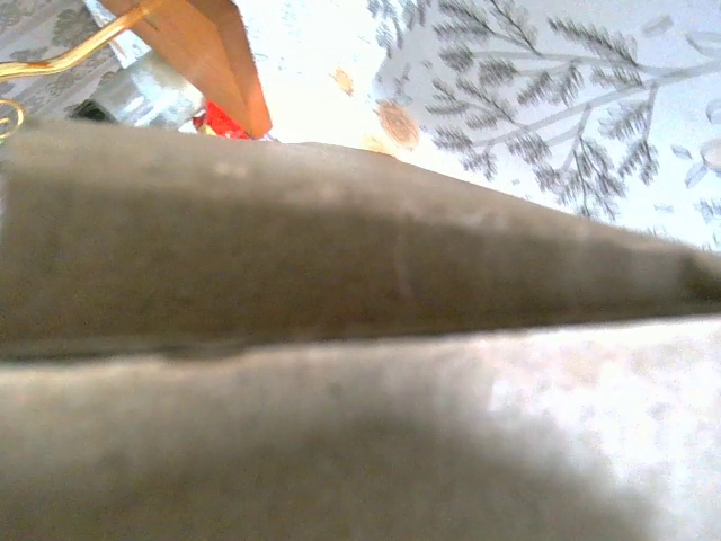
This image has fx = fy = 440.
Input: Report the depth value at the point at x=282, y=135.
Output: That's 361 millimeters.
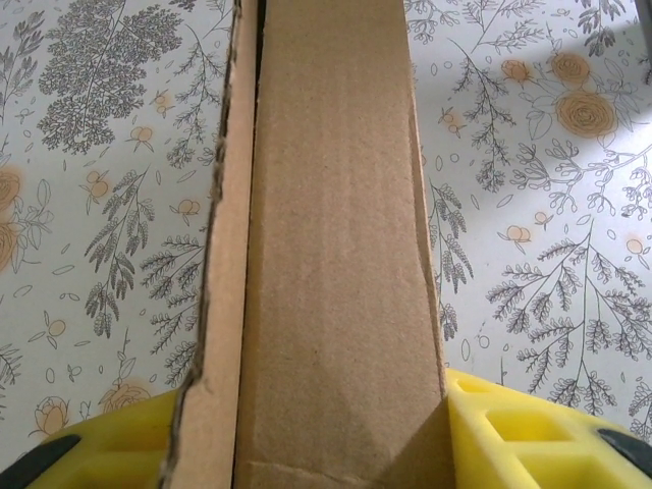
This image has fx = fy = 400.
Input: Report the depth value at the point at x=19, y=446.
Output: That's 201 millimeters.
